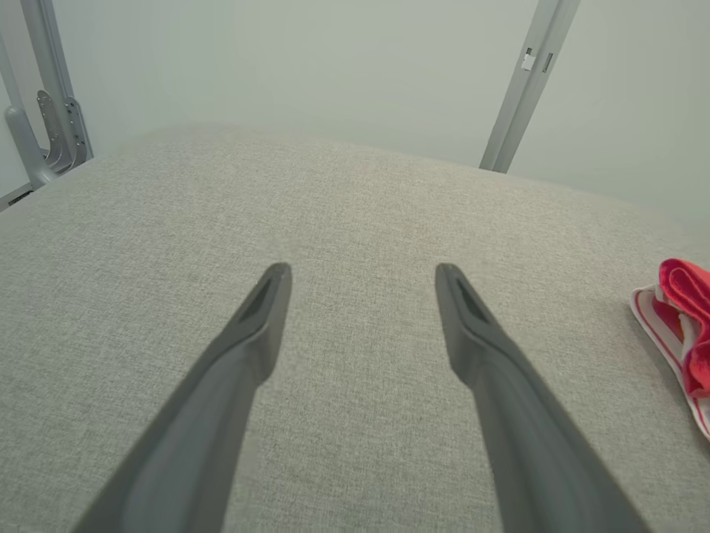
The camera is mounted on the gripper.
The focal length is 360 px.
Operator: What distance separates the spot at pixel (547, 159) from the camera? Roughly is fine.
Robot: 0.72 m
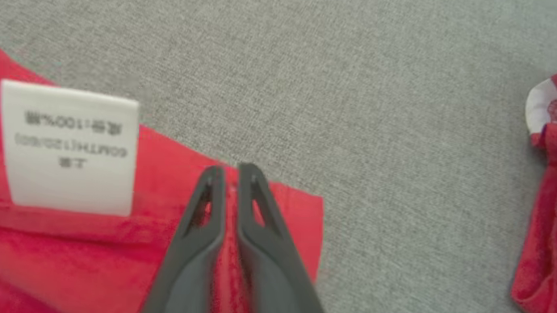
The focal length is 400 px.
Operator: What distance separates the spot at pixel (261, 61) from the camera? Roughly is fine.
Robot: 0.18 m
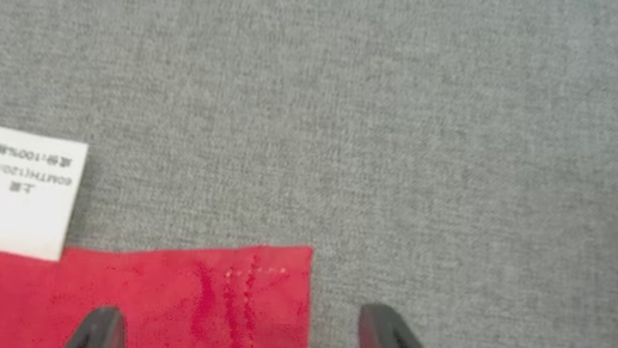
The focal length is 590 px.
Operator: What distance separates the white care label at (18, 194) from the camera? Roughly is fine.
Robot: 0.13 m
